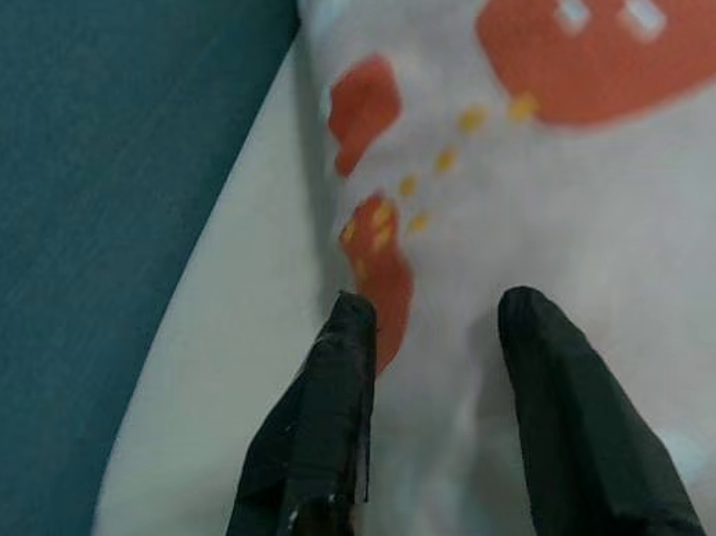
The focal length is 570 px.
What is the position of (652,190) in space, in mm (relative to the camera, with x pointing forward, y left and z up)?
(112, -60, 16)

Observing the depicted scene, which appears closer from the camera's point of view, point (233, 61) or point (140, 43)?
point (140, 43)

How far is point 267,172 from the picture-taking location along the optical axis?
0.25 meters

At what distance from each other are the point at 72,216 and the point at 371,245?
0.323 feet

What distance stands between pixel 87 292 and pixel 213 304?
1.96 inches

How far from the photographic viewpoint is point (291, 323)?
8.12 inches

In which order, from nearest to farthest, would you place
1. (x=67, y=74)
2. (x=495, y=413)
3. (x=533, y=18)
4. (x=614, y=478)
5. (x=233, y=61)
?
1. (x=614, y=478)
2. (x=495, y=413)
3. (x=533, y=18)
4. (x=67, y=74)
5. (x=233, y=61)

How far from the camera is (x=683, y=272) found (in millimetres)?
103

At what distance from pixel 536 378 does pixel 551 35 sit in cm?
9.4

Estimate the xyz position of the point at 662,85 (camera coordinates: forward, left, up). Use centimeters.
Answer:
(11.9, -6.6, 4.0)

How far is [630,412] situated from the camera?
0.236 feet

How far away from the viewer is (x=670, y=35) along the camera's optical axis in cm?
12.2

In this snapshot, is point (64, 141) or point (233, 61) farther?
point (233, 61)

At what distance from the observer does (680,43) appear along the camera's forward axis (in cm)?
12.1

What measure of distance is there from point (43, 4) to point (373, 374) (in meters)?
0.14

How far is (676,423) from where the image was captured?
91mm

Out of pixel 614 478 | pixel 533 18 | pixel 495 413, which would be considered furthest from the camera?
pixel 533 18

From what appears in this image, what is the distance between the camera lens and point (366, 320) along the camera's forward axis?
0.10 metres

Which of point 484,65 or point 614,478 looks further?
point 484,65

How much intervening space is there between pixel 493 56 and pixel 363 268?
0.07m

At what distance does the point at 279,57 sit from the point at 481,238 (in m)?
0.19

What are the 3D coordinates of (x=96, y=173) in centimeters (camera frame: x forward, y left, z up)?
(18.7, 8.6, 3.1)

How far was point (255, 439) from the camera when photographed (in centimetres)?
7.4
